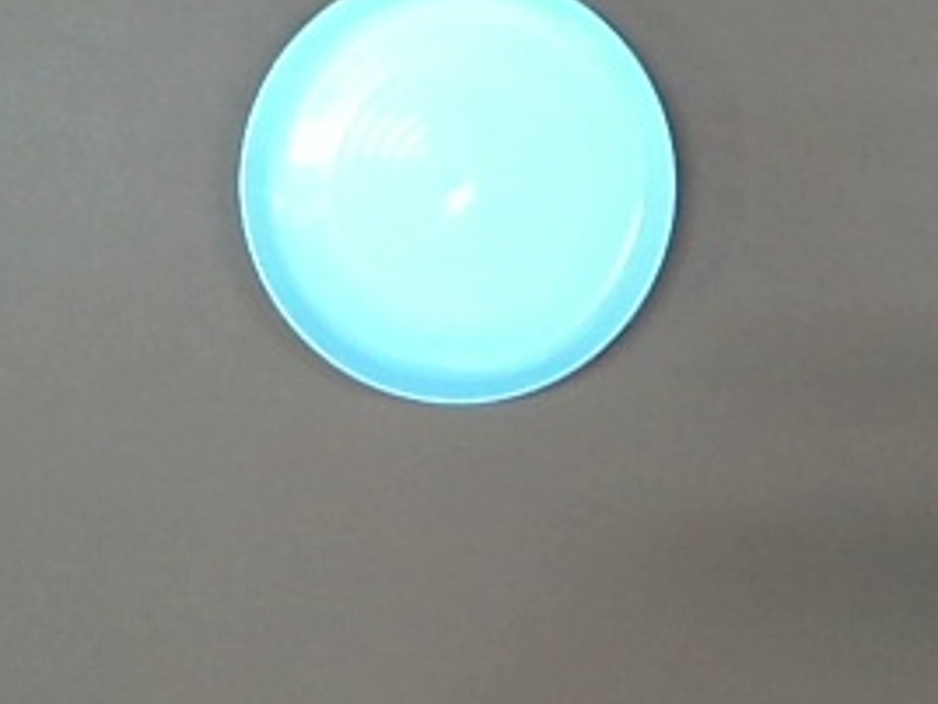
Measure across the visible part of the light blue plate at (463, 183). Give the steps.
Real span: about 18.7 cm
Edge pixels: (239, 185), (677, 185)
Span in the image = 677 - 239 = 438 px
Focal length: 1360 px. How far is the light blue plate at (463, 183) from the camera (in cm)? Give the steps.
Depth = focal length * real span / span in the image = 1360 * 18.7 / 438 = 58.1 cm
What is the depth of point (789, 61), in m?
0.589
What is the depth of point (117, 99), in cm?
59.3
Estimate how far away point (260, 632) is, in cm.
61.4
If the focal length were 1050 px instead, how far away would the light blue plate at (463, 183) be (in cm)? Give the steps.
Depth = focal length * real span / span in the image = 1050 * 18.7 / 438 = 44.8 cm
